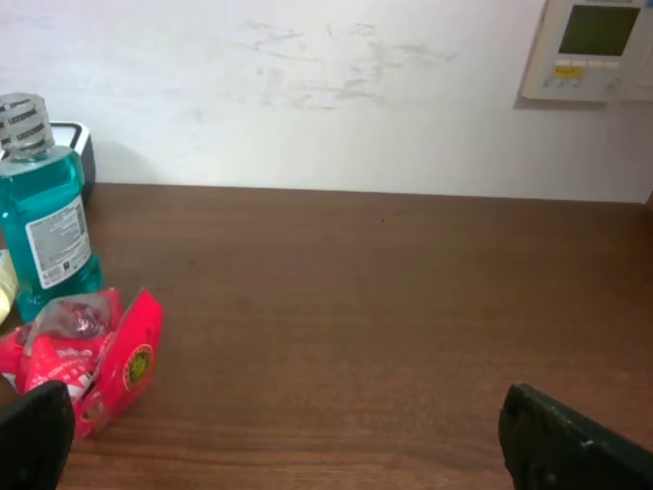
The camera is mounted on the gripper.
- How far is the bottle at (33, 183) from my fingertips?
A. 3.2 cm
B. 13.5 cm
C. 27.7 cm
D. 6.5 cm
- C
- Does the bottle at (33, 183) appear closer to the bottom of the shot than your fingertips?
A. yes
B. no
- B
